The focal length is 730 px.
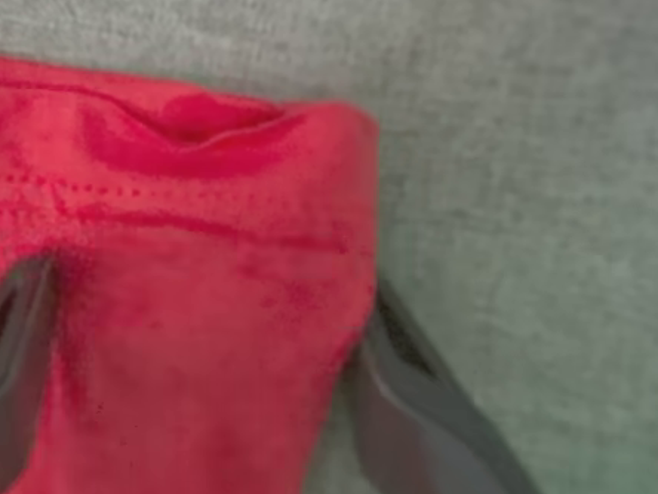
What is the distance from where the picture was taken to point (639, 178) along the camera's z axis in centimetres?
10.0

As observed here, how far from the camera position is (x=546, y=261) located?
0.330ft

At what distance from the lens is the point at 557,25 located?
100 mm

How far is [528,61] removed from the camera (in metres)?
0.10

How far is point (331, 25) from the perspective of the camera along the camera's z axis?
0.10m

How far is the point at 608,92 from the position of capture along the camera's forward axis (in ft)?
0.33

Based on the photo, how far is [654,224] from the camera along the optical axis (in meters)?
0.10

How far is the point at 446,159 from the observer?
3.98 inches
